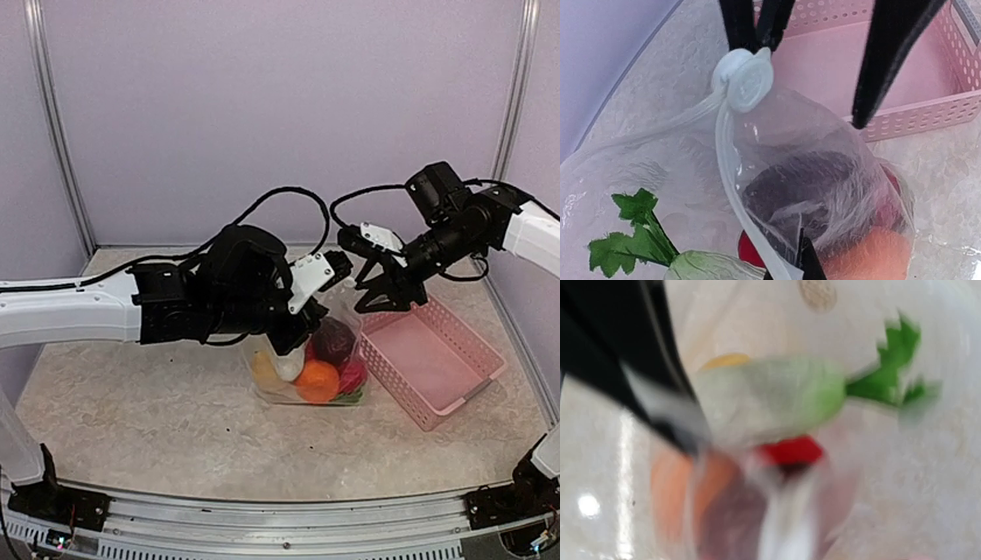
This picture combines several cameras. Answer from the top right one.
<question>how far forward must the claw go to be level with the pink basket at pixel [926, 108]
[cm] Leave out the unit.</question>
<answer>17.6</answer>
<question>How far must I translate sideways so my jaws align with the pink basket at pixel [926, 108], in cm?</question>
<answer>right: 13.0</answer>
